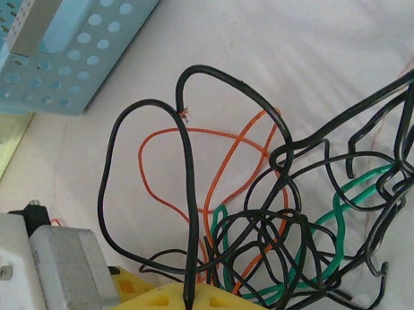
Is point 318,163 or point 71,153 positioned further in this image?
point 71,153

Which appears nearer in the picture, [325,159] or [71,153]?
[325,159]

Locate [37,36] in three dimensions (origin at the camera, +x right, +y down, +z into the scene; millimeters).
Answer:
(-97, -68, 199)

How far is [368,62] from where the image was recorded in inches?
6.35

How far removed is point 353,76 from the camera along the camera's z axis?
0.165 meters

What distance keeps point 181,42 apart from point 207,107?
4.9 cm

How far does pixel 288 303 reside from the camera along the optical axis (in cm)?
17.4

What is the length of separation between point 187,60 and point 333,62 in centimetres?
9.2

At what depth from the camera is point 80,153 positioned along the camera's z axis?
0.296 m

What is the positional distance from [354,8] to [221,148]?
95mm

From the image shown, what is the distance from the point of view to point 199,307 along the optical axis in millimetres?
74

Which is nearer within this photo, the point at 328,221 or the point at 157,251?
the point at 328,221

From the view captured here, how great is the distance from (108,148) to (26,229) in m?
0.129

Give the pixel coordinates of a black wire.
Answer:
[191, 229]

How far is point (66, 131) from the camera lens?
310mm

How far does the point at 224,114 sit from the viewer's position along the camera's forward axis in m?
0.207

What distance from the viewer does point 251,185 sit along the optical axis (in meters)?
0.193

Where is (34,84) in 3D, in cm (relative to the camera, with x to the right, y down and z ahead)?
(-11.7, -4.8, 23.4)
